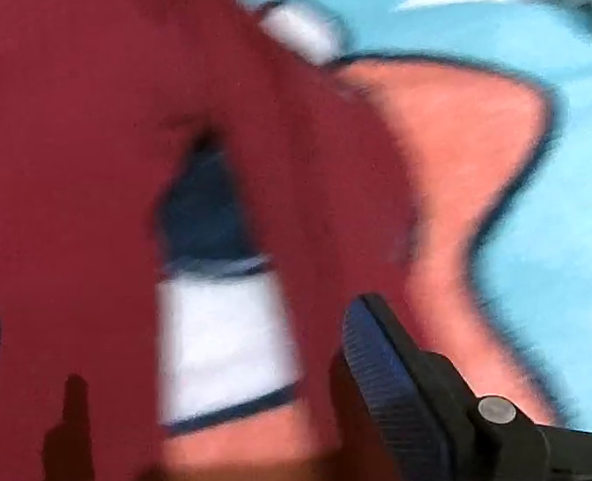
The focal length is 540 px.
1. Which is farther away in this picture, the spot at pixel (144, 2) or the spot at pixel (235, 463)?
The spot at pixel (144, 2).
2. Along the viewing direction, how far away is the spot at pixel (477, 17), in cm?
26 cm.
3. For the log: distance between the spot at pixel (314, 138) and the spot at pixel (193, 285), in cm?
7 cm.
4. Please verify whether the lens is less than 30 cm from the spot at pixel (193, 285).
Yes.
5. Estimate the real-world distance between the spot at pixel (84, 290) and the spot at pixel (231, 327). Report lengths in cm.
5 cm.
